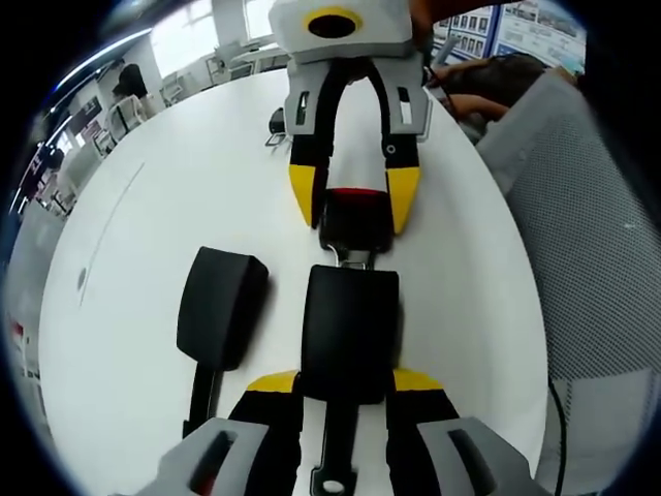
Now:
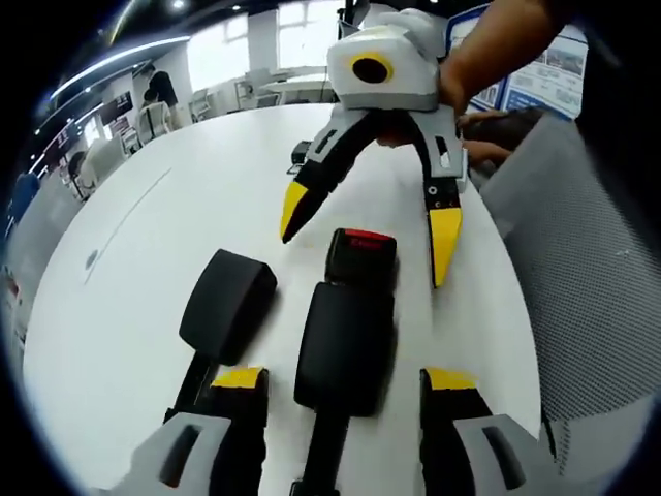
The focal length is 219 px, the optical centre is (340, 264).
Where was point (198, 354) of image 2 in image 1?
[201, 365]
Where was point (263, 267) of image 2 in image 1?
[251, 259]
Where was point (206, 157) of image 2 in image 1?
[180, 143]
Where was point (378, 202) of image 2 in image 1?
[368, 165]
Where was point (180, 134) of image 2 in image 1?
[153, 123]
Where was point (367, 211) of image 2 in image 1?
[356, 177]
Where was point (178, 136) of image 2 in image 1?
[151, 126]
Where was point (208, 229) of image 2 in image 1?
[190, 222]
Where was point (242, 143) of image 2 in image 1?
[216, 120]
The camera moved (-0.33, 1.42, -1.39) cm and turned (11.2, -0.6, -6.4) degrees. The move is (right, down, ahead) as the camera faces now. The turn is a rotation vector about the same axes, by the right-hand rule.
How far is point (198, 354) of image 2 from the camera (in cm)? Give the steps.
Same point in image 1: (201, 365)
Lens distortion: too large to triangulate
Depth ≈ 11.6 cm
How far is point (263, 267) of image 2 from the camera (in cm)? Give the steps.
Same point in image 1: (251, 259)
Lens distortion: small
Corrected for the turn = (251, 259) rotated by (-11.2, 0.6, 6.4) degrees = (251, 292)
Disparity in y = 292 − 267 = 25 px
Pixels from centre = 292 − 264 = 28 px
Depth = (focal length × move down − pixels from centre × move ahead) ÷ disparity = (219 × 1.42 − 28 × (-1.39)) ÷ 25 = (310.98 − (-38.92)) ÷ 25 = 349.9 ÷ 25 = 14.0 cm
